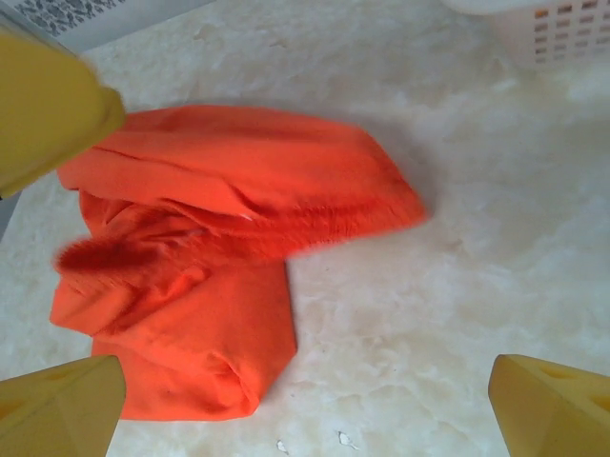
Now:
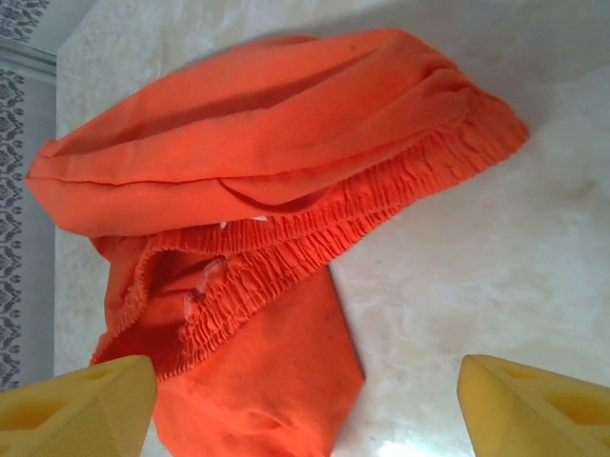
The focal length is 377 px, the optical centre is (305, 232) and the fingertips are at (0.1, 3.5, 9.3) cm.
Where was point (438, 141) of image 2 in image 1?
[379, 206]
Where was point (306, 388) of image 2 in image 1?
[255, 346]
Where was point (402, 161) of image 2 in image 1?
[355, 211]
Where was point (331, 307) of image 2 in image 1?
[283, 295]
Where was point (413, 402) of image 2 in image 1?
[329, 368]
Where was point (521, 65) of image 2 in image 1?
[436, 169]
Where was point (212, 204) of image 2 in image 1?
[213, 193]
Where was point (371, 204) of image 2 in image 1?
[328, 231]
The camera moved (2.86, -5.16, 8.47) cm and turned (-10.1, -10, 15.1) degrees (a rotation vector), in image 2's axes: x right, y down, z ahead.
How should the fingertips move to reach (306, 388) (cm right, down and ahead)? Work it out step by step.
Same point in image 1: (255, 346)
Lens distortion: small
Corrected for the turn = (255, 346) rotated by (10.1, 10, -15.1) degrees = (343, 277)
Parallax in y = 277 - 388 = -111 px
Pixels from centre = 277 - 232 = 45 px
Depth = (focal length * move down - pixels from centre * move ahead) / parallax = (377 * (-5.16) - 45 * 8.47) / (-111) = (-1945.32 - 381.15) / (-111) = -2326.47 / (-111) = 21.0 cm
Right of the camera = (x - centre x) * depth / focal length = (306 - 305) * 21.0 / 377 = 0.1 cm
Down from the camera = (y - centre y) * depth / focal length = (388 - 232) * 21.0 / 377 = 8.7 cm
From the fingertips = (right, down, depth) - fingertips = (0.1, 8.7, 21.0) - (0.1, 3.5, 9.3) = (0.0, 5.2, 11.7) cm
If I closed now, would that point be between the fingertips? no
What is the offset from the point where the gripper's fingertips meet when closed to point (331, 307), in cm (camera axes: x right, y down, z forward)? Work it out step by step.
Same point in image 1: (283, 295)
Lens distortion: small
Corrected for the turn = (283, 295) rotated by (10.1, 10, -15.1) degrees = (357, 224)
Parallax in y = 224 - 307 = -83 px
Pixels from centre = 224 - 232 = -8 px
Depth = (focal length * move down - pixels from centre * move ahead) / parallax = (377 * (-5.16) - (-8) * 8.47) / (-83) = (-1945.32 - (-67.76)) / (-83) = -1877.56 / (-83) = 22.6 cm
Right of the camera = (x - centre x) * depth / focal length = (331 - 305) * 22.6 / 377 = 1.6 cm
Down from the camera = (y - centre y) * depth / focal length = (307 - 232) * 22.6 / 377 = 4.5 cm
From the fingertips = (right, down, depth) - fingertips = (1.6, 4.5, 22.6) - (0.1, 3.5, 9.3) = (1.5, 1.0, 13.3) cm
If I closed now, would that point be between the fingertips? no
